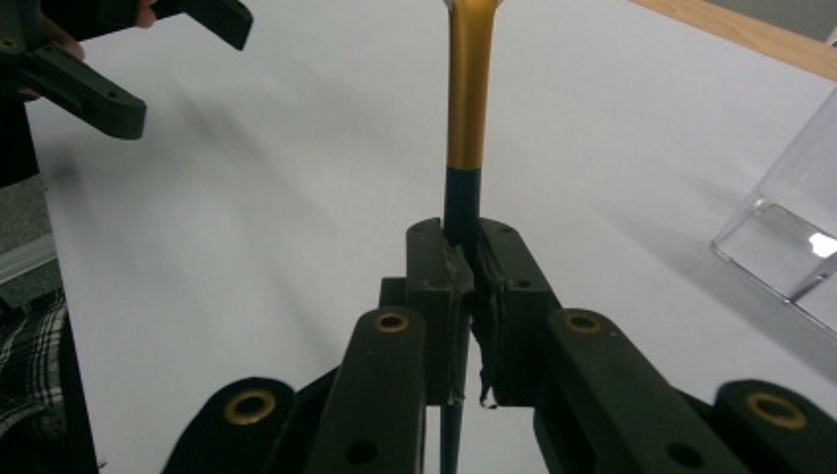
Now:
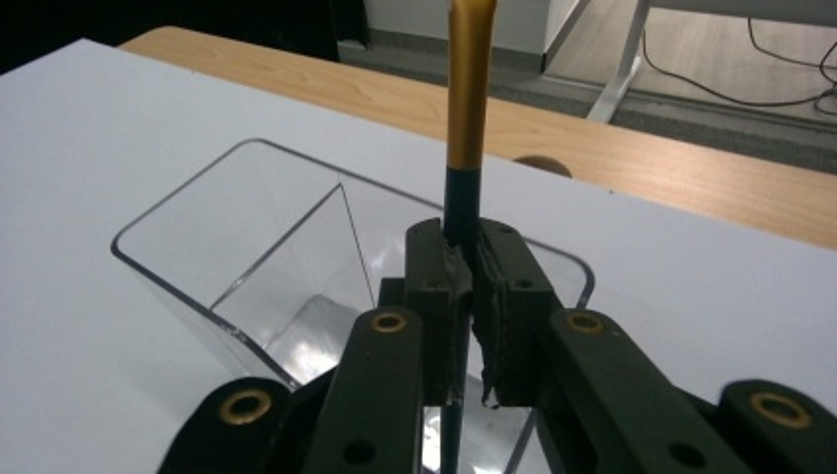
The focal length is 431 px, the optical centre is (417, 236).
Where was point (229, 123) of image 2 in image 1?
[625, 32]
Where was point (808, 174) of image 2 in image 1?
out of view
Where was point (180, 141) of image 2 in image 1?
[580, 36]
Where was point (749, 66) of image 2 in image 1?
out of view
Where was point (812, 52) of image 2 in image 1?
out of view
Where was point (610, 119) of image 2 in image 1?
out of view
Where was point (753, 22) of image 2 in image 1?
out of view
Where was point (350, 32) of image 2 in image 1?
out of view
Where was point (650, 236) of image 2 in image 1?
out of view
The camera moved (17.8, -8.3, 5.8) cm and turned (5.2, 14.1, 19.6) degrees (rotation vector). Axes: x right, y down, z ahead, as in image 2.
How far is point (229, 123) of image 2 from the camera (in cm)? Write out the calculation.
In image 1: (625, 32)
Lens distortion: small
With the camera's turn undone = (625, 32) rotated by (-5.2, -14.1, -19.6) degrees = (438, 54)
Parallax in x = 438 − 229 = 209 px
Pixels from centre = 438 − 417 = 21 px
Depth = (focal length × move right − pixels from centre × move ahead) ÷ parallax = (431 × 17.8 − 21 × 5.8) ÷ 209 = (7671.8 − 121.8) ÷ 209 = 7550 ÷ 209 = 36.1 cm
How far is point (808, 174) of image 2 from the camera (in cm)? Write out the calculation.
In image 1: out of view, so can't triangulate
Depth by eye ≈ 29.1 cm
